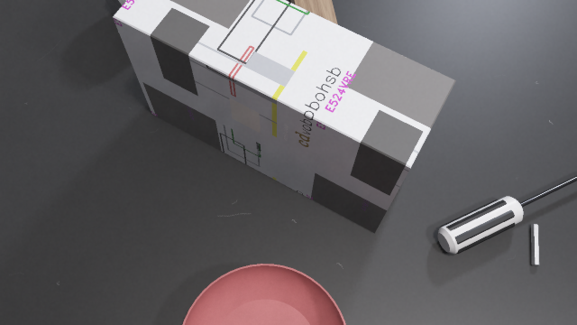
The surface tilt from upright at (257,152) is 0°.
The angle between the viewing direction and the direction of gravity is 24°.
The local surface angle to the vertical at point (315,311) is 45°.
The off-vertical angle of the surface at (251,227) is 90°.
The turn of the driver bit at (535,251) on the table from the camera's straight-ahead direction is 6°.
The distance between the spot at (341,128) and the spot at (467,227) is 0.147 meters.
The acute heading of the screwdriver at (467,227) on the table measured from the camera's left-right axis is 25°.
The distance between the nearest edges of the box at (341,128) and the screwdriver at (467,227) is 0.040 meters.
